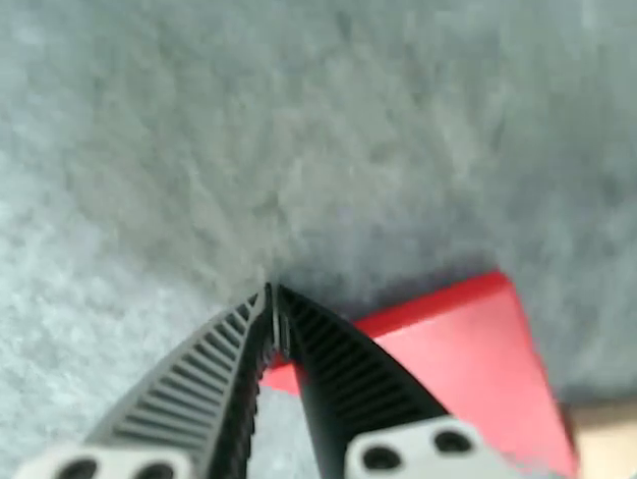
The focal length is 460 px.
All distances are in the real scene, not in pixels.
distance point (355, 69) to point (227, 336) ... 0.07 meters
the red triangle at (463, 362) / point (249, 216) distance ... 0.07 meters
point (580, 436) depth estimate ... 0.13 meters
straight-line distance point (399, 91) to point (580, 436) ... 0.11 meters
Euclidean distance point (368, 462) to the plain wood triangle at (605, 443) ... 0.09 meters
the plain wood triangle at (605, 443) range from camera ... 0.13 meters
